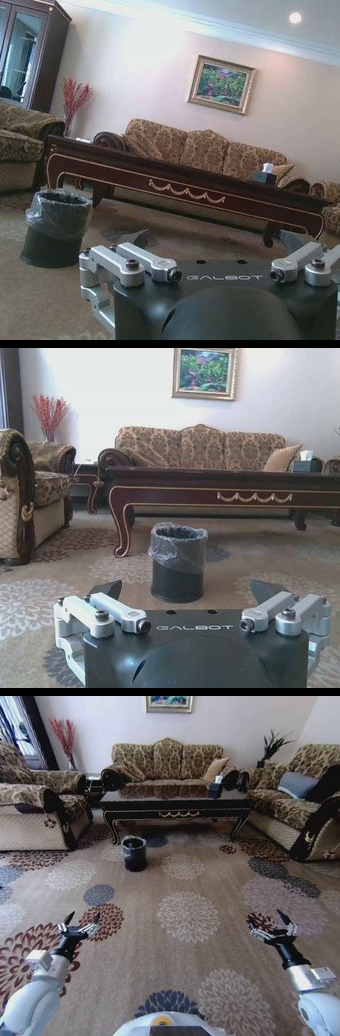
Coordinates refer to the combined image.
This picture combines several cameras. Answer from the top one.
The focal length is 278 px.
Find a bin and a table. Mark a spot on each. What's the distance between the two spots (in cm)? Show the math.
Bin: at (54, 227), depth ≈ 107.8 cm
Table: at (176, 181), depth ≈ 163.1 cm
Difference across the image ≈ 45.9 cm
Depth difference = 163.1 − 107.8 = 55.3 cm
Straight-line distance = √(difference across the image² + depth difference²) = √(45.9² + 55.3²) = 71.9 cm
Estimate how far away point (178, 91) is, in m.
3.76
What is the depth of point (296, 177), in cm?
282.0
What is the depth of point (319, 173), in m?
3.79
